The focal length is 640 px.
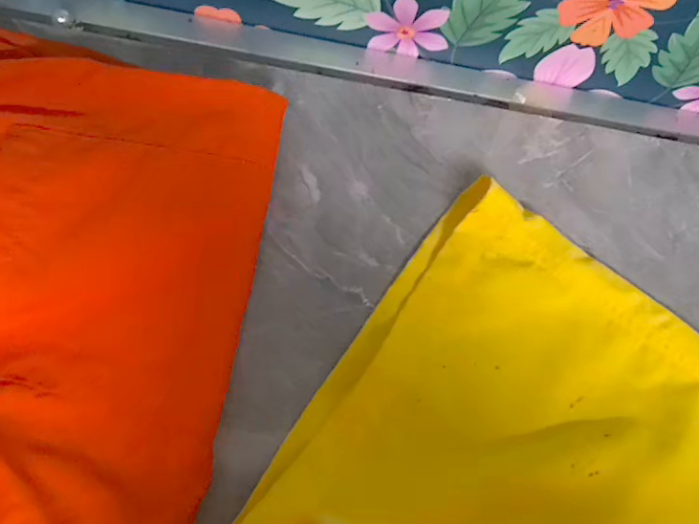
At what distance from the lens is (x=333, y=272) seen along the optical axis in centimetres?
39.5

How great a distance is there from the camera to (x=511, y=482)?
0.362 m

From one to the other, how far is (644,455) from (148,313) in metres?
0.301

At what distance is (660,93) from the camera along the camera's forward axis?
1.612 ft

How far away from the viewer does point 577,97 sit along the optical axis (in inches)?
19.22

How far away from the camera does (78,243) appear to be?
0.337 metres

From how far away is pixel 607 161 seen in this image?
45.8 cm

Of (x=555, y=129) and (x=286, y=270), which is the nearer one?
(x=286, y=270)

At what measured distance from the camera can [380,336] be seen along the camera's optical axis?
0.383m

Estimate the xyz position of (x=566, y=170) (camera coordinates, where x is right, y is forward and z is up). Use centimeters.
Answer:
(15.2, 44.9, 5.9)

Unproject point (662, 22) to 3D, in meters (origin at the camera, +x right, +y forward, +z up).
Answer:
(0.210, 0.429, 0.150)

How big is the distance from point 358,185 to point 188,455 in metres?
0.185

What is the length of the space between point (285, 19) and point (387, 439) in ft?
0.902

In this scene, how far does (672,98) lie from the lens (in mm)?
496

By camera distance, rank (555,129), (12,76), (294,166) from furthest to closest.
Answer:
(555,129)
(294,166)
(12,76)

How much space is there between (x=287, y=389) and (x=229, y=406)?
1.33 inches

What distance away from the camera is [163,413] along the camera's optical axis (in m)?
0.338

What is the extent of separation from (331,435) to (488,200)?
172mm

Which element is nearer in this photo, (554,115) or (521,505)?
(521,505)

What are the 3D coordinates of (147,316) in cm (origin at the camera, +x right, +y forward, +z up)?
(-10.9, 34.6, -2.8)

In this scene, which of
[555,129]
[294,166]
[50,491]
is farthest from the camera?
[555,129]

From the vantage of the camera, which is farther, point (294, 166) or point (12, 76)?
point (294, 166)

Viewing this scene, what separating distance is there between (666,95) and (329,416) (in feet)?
1.156
